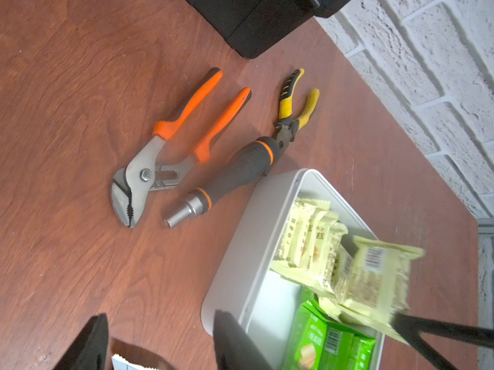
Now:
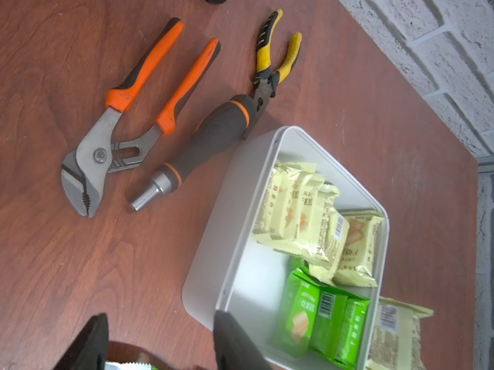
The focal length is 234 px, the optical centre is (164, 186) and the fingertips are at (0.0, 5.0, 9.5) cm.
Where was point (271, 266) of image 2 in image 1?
[283, 296]
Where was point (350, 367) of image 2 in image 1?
out of view
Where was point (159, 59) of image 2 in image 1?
[201, 99]
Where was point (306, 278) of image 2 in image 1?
[315, 311]
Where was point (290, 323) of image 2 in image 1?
[298, 354]
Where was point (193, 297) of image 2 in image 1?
[213, 313]
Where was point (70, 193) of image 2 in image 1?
[116, 204]
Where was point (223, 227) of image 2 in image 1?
[245, 251]
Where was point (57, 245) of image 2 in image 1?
[99, 249]
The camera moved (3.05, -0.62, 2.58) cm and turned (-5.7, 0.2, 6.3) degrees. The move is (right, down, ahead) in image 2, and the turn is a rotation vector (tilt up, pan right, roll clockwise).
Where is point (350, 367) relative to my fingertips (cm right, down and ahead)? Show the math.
In image 1: out of view, so can't triangulate
Depth by eye ≈ 23.1 cm
Right of the camera ≈ 18.6 cm
Down from the camera ≈ 16.8 cm
From the fingertips = (right, down, depth) - fingertips = (18.6, 16.8, 23.1) - (0.0, 5.0, 9.5) = (18.6, 11.8, 13.6) cm
Is that point where the fingertips would close? no
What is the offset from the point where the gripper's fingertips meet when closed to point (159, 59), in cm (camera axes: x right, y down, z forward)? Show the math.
In image 1: (201, 99)
Lens distortion: small
Without the rotation = (201, 99) rotated by (5.7, -0.2, -6.3) degrees = (190, 68)
Shift in x = 190 - 159 = 31 px
Pixels from centre = 190 - 164 = 26 px
Depth = (focal length × move right - pixels from centre × move ahead) / shift = (234 × 3.05 - 26 × 2.58) / 31 = (713.7 - 67.08) / 31 = 646.62 / 31 = 20.9 cm
Right of the camera ≈ -0.4 cm
Down from the camera ≈ -10.7 cm
From the fingertips = (right, down, depth) - fingertips = (-0.4, -10.7, 20.9) - (0.0, 5.0, 9.5) = (-0.4, -15.7, 11.4) cm
Is that point where the fingertips would close? no
